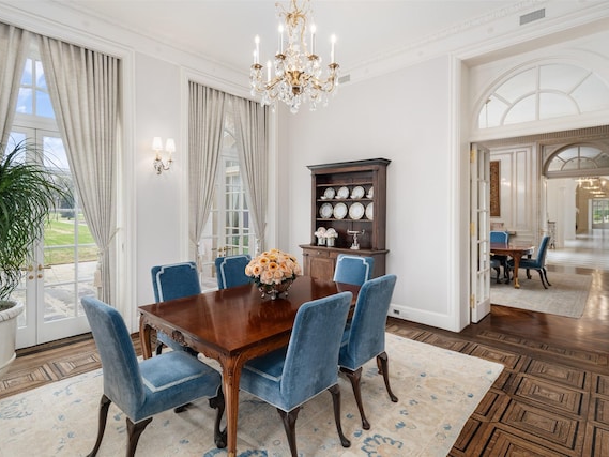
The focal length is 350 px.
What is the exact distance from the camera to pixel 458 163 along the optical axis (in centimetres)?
397

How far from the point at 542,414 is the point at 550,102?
9.93 ft

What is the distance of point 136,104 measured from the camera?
12.4ft

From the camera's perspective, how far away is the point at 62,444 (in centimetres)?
198

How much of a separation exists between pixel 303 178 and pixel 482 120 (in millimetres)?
2514

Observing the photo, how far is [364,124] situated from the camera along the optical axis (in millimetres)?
4748

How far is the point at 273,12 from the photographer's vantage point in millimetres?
3482

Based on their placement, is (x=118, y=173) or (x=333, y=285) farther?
(x=118, y=173)

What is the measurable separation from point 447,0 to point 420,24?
430 millimetres

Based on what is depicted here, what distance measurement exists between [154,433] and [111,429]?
0.91 ft

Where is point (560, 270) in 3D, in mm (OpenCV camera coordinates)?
(6005, 981, 8352)

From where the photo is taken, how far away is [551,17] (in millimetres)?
3336

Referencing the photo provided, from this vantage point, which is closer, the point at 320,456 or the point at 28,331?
the point at 320,456

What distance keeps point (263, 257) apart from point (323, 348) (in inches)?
35.5

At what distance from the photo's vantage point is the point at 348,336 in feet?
8.36

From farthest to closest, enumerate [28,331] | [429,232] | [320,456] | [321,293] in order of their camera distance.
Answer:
[429,232], [28,331], [321,293], [320,456]

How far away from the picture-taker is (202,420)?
7.41ft

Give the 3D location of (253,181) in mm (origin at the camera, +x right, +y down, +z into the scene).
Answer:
(-771, -702, 5116)

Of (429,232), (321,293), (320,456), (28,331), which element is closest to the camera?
(320,456)

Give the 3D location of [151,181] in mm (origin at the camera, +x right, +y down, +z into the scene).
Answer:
(-1770, -544, 3922)

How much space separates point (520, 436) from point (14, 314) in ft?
11.7

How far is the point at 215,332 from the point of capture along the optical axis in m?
1.89

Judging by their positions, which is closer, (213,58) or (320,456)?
(320,456)
